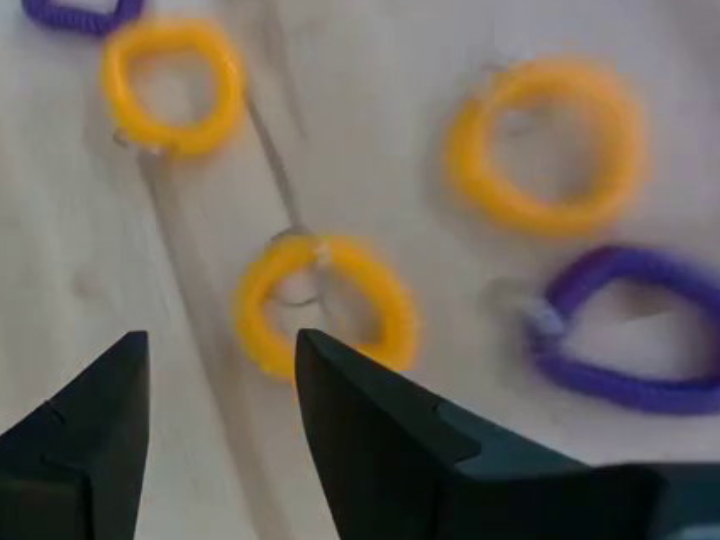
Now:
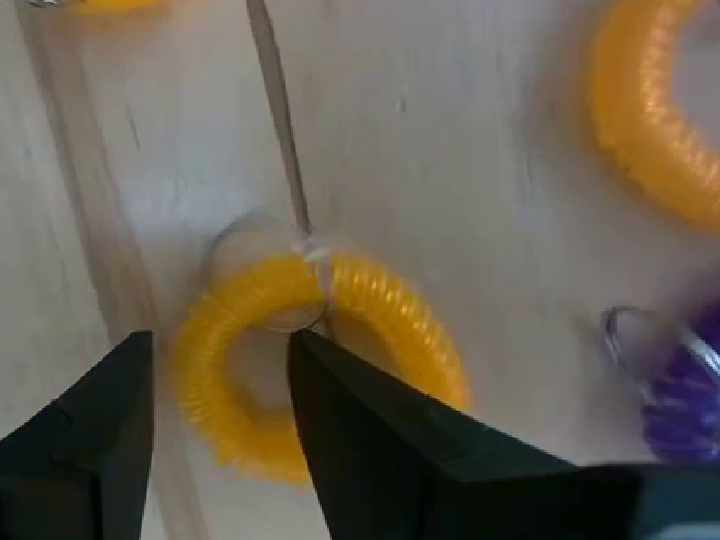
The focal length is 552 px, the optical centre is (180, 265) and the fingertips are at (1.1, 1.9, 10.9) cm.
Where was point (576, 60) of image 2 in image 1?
[441, 146]
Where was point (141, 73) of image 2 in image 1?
[207, 185]
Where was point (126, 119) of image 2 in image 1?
[200, 209]
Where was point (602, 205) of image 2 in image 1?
[472, 222]
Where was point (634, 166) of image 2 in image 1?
[480, 195]
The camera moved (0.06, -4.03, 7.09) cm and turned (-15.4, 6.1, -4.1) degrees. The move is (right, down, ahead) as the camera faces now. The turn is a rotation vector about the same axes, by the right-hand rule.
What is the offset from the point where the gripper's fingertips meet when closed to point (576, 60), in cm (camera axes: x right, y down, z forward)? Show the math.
Same point in image 1: (441, 146)
Lens distortion: small
With the camera's turn undone = (441, 146) rotated by (15.4, -6.1, 4.1) degrees = (406, 6)
Parallax in x = 406 - 576 = -170 px
Pixels from centre = 406 - 180 = 226 px
Depth = (focal length × move right - pixels from centre × move ahead) / parallax = (552 × 0.06 - 226 × 7.09) / (-170) = (33.12 - 1602.34) / (-170) = -1569.22 / (-170) = 9.2 cm
Right of the camera = (x - centre x) × depth / focal length = (576 - 180) × 9.2 / 552 = 6.6 cm
Down from the camera = (y - centre y) × depth / focal length = (60 - 265) × 9.2 / 552 = -3.4 cm
Offset = (right, down, depth) - fingertips = (6.6, -3.4, 9.2) - (1.1, 1.9, 10.9) = (5.5, -5.3, -1.7) cm
Between the fingers? no
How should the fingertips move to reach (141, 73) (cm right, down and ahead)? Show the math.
Same point in image 1: (207, 185)
Lens distortion: small
With the camera's turn undone = (207, 185) rotated by (15.4, -6.1, 4.1) degrees = (159, 24)
Parallax in y = 24 - 73 = -49 px
Pixels from centre = 24 - 265 = -241 px
Depth = (focal length × move down - pixels from centre × move ahead) / parallax = (552 × (-4.03) - (-241) × 7.09) / (-49) = (-2224.56 - (-1708.69)) / (-49) = -515.87 / (-49) = 10.5 cm
Right of the camera = (x - centre x) × depth / focal length = (141 - 180) × 10.5 / 552 = -0.7 cm
Down from the camera = (y - centre y) × depth / focal length = (73 - 265) × 10.5 / 552 = -3.7 cm
Offset = (right, down, depth) - fingertips = (-0.7, -3.7, 10.5) - (1.1, 1.9, 10.9) = (-1.8, -5.6, -0.4) cm
Between the fingers? no
